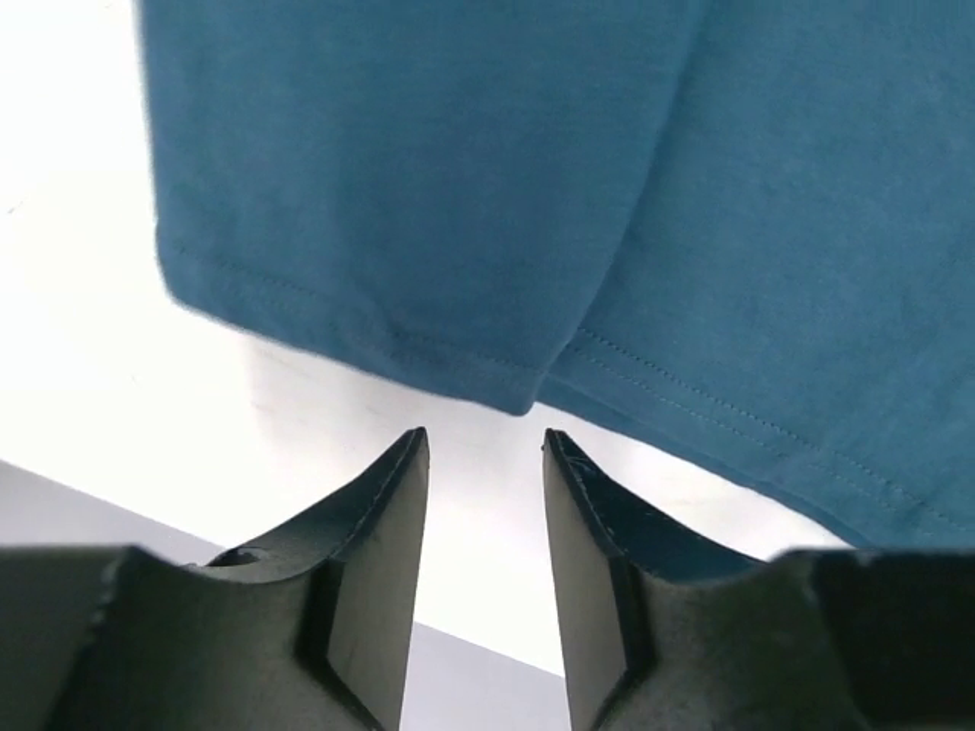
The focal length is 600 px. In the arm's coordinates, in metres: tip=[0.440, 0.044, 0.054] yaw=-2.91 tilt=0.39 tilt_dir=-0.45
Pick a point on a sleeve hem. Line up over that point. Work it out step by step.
Sleeve hem: at (473, 378)
Where the gripper would land: (512, 386)
Gap right in the image ≈ -0.011 m
Gap up in the image ≈ 0.001 m
Image right, in the arm's axes = (cos(yaw), sin(yaw)) = (cos(-2.91), sin(-2.91)) = (-0.973, -0.230)
Image up, in the arm's axes = (-sin(yaw), cos(yaw)) = (0.230, -0.973)
Move = gap right × image right + gap up × image up = -0.011 × (-0.973, -0.230) + 0.001 × (0.230, -0.973) = (0.011, 0.002) m
Target = tip + move = (0.440, 0.044) + (0.011, 0.002) = (0.451, 0.046) m
Length of the move = √(0.011² + 0.002²) = 0.011 m
Lined up before the move (within 0.02 m)? 0.011 < 0.02, so yes
